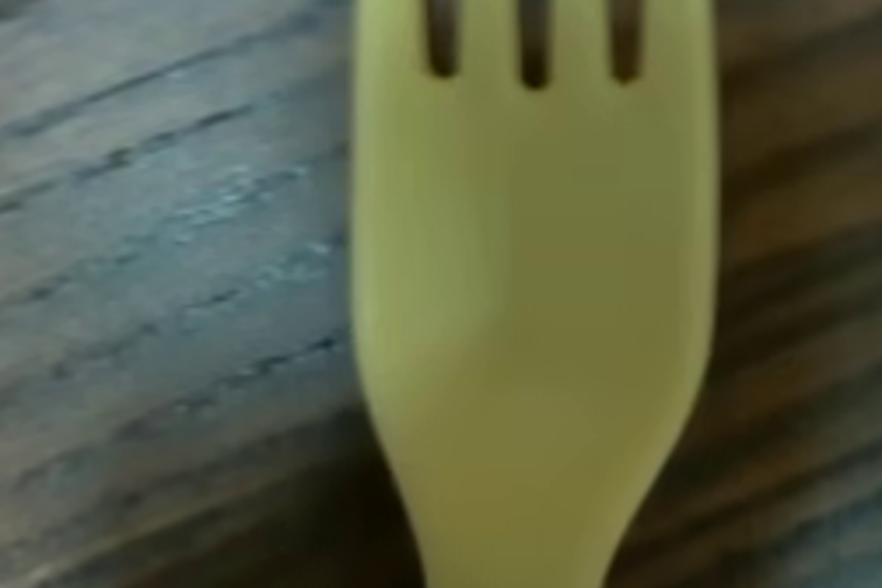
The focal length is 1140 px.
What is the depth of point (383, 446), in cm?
8.5
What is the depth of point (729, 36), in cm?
8.1
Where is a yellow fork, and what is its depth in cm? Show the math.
Pixel: (537, 190)
Endpoints: (362, 371), (701, 371)
Size in the image = 701 − 362 = 339 px
Actual size ≈ 2.5 cm
Distance from the camera = focal length × actual size / size in the image = 1140 × 2.5 / 339 = 8.4 cm
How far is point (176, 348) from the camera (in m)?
0.087
